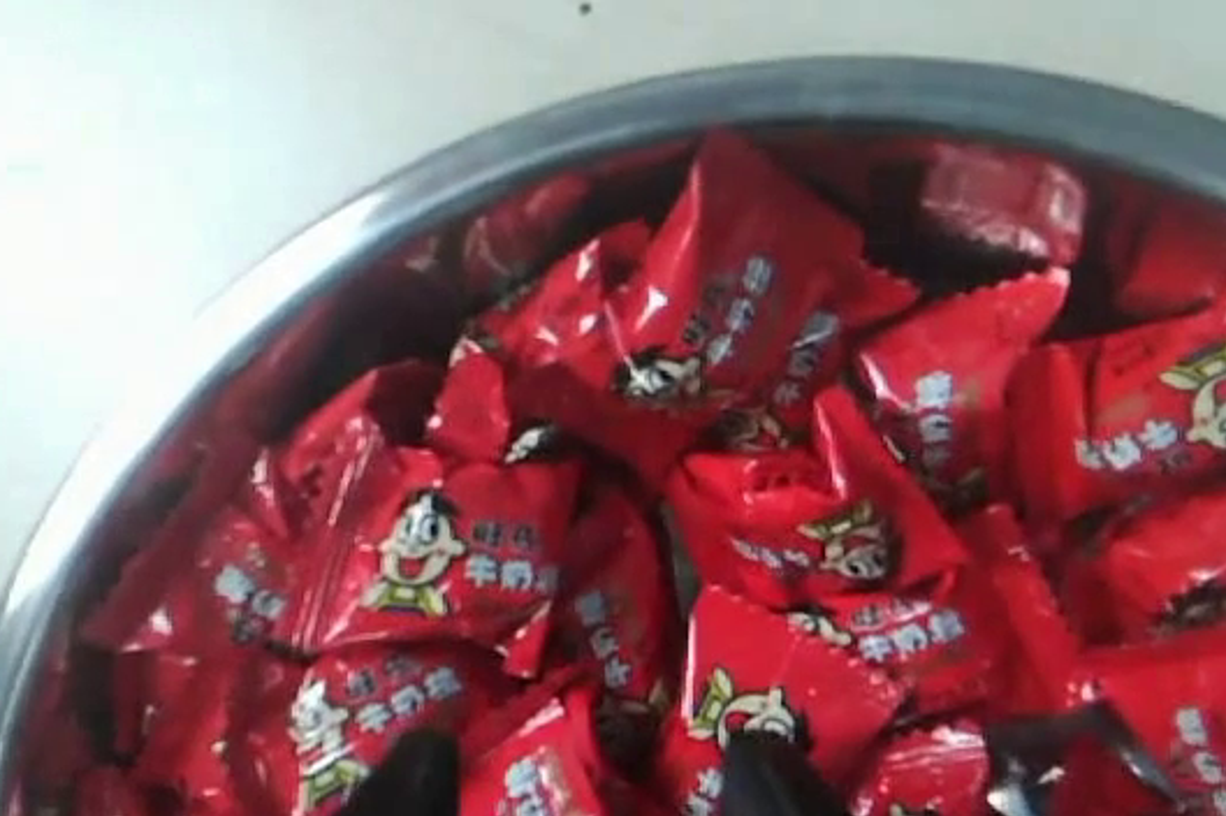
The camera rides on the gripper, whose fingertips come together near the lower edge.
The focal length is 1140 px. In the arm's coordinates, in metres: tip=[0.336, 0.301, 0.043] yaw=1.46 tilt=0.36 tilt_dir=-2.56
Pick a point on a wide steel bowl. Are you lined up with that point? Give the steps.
Wide steel bowl: at (325, 302)
Where the gripper would land: (656, 711)
Error right in the image ~ -0.045 m
Error up in the image ~ 0.055 m
Image right, in the arm's axes = (cos(yaw), sin(yaw)) = (cos(1.46), sin(1.46)) = (0.111, 0.994)
Image up, in the arm's axes = (-sin(yaw), cos(yaw)) = (-0.994, 0.111)
Move = error right * image right + error up * image up = -0.045 * (0.111, 0.994) + 0.055 * (-0.994, 0.111) = (-0.060, -0.039) m
Target = tip + move = (0.336, 0.301) + (-0.060, -0.039) = (0.276, 0.262) m
Length of the move = sqrt((-0.060)**2 + (-0.039)**2) = 0.072 m
Lined up (within 0.02 m)? 0.072 >= 0.02, so no
